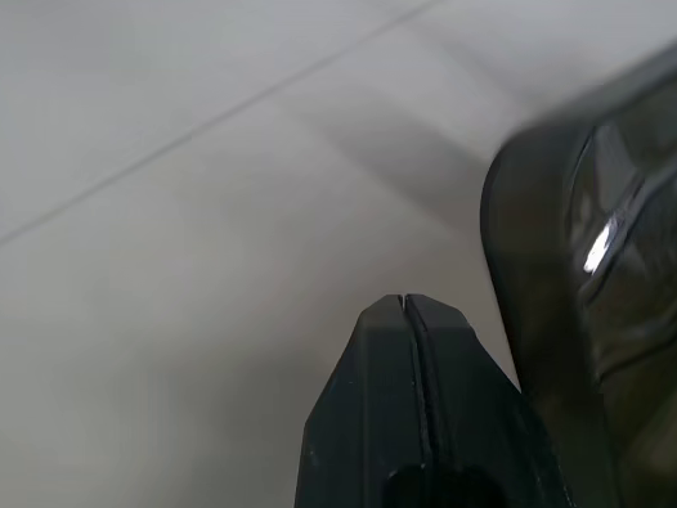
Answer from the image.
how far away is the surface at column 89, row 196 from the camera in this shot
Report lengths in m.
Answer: 0.133m.
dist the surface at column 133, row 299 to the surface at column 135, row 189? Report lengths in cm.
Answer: Close to 3.6cm.
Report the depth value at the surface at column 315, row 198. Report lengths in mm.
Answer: It's about 142mm away.
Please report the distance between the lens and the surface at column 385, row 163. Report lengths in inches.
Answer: I'd estimate 6.0in.
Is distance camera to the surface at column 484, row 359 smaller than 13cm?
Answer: yes
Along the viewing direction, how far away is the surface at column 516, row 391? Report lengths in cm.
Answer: Depth: 6.5cm.
